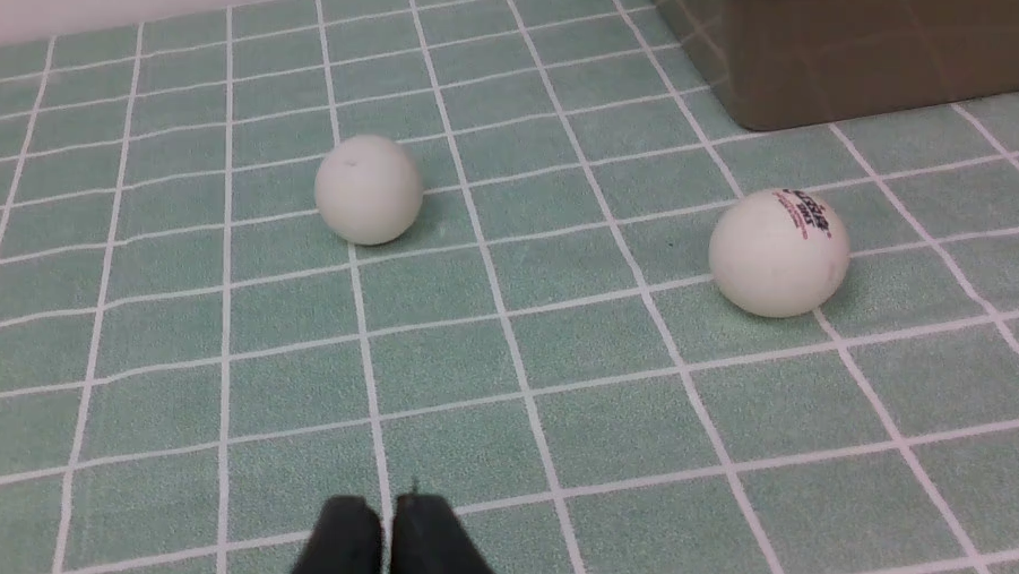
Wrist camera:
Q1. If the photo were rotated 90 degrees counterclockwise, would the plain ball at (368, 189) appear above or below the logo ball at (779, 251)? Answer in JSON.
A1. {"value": "below"}

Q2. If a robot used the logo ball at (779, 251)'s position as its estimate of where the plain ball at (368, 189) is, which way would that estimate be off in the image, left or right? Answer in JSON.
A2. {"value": "right"}

